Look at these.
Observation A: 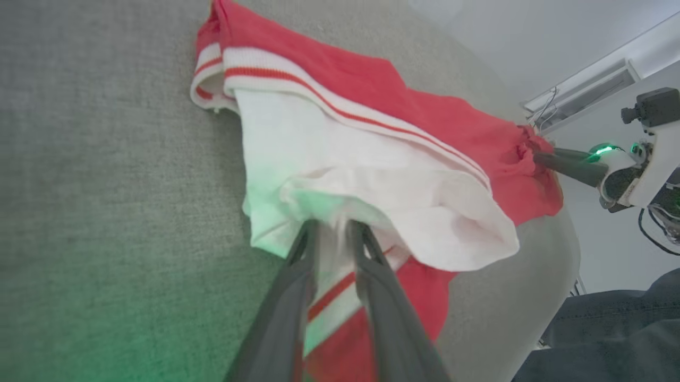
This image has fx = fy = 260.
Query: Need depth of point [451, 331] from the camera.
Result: 18.6 centimeters
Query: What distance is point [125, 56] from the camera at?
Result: 10.9 centimeters
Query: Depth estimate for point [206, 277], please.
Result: 10.2 centimeters
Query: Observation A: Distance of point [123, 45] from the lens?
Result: 11.0 centimeters
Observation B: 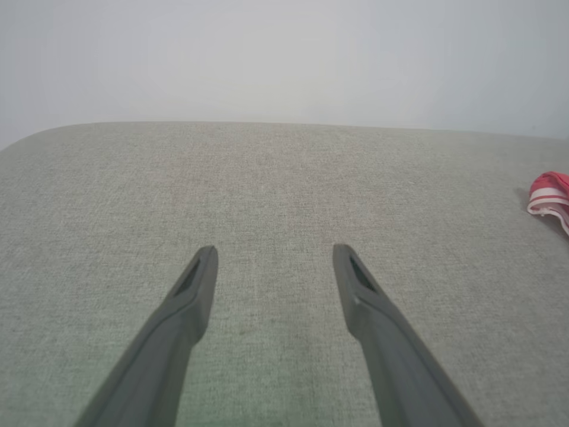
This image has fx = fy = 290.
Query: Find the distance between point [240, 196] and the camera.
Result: 23.7 centimeters
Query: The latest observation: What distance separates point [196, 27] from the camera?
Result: 46.5 centimeters
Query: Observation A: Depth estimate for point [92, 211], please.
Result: 8.6 centimeters
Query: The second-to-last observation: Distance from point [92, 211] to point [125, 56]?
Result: 7.2 centimeters
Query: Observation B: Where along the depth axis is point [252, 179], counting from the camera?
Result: 25.6 centimeters
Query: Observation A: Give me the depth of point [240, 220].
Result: 11.6 centimeters
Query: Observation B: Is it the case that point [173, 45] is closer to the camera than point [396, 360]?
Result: no
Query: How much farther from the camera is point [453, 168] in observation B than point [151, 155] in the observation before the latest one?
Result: 18.5 centimeters
